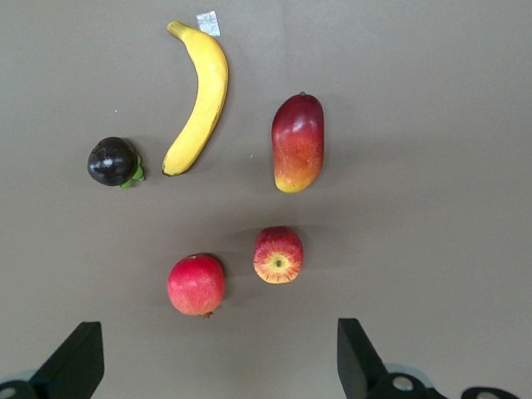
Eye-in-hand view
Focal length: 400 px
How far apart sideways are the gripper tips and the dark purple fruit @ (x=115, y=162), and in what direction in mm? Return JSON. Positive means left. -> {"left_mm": 153}
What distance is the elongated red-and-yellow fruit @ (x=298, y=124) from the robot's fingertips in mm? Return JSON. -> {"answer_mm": 324}
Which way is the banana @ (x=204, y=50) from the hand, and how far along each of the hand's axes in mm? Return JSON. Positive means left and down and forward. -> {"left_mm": 41, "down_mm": -185, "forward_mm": 321}
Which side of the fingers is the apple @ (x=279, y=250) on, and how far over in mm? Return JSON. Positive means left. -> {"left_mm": -49}
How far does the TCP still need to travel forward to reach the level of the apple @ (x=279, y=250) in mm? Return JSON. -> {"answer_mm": 324}
